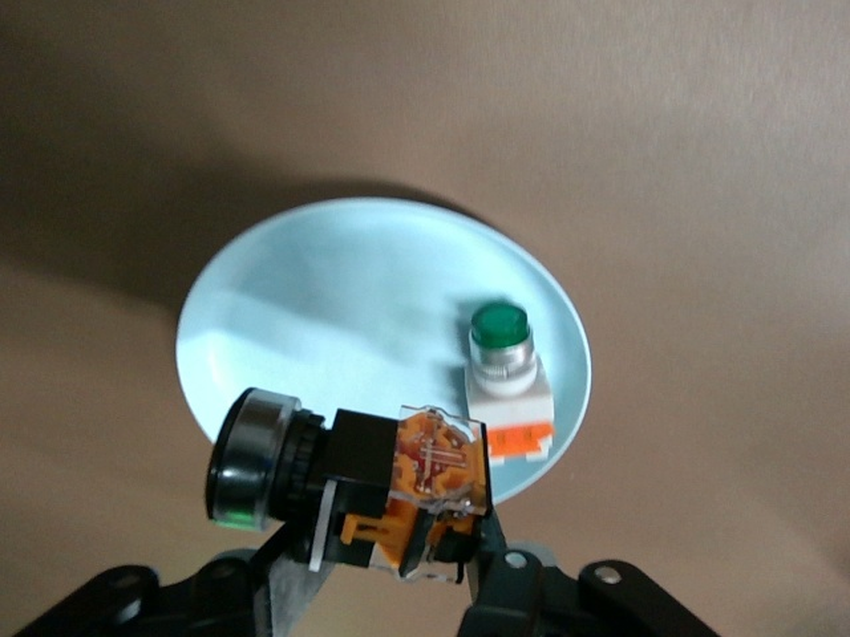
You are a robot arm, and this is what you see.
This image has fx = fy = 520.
Let me know the depth of the green cap. Round it. Tell me briefly.
=> The distance between the lens and the green cap is 0.21m.
Let me know the depth of the light blue plate. Round it. Tell me briefly.
=> The distance between the lens and the light blue plate is 0.23m.
Could you tell me whether the green cap would fit into a gap 0.01m wide? Answer yes or no.
=> No.
